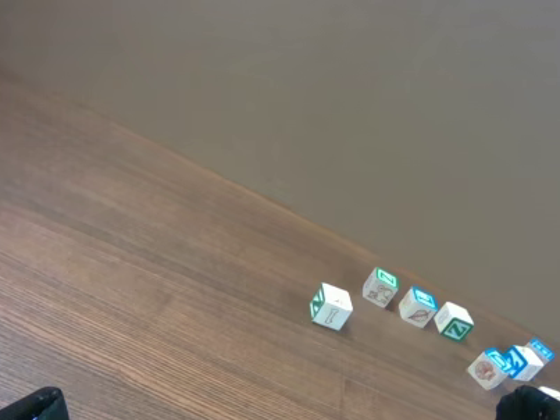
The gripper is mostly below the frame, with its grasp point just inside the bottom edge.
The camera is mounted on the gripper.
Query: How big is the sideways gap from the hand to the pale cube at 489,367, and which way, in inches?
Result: About 8 inches to the right.
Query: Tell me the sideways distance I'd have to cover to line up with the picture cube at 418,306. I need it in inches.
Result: Just about 6 inches to the right.
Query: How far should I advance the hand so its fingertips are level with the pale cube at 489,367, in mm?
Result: Estimated 303 millimetres.
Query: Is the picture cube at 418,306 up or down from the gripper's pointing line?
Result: To aim directly at the picture cube at 418,306, the end effector must shift, in its own frame, down.
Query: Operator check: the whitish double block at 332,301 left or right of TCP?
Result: Hmm, right.
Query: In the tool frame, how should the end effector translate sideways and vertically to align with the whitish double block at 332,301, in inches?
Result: Shift 1 inch to the right and 6 inches down.
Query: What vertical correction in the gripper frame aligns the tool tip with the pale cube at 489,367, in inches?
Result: The TCP, moving up or down in the gripper's own frame to center on the pale cube at 489,367, needs to go 10 inches down.
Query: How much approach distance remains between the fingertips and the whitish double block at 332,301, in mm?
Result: It's 293 millimetres.
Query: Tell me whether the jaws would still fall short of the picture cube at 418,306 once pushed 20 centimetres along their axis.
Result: yes
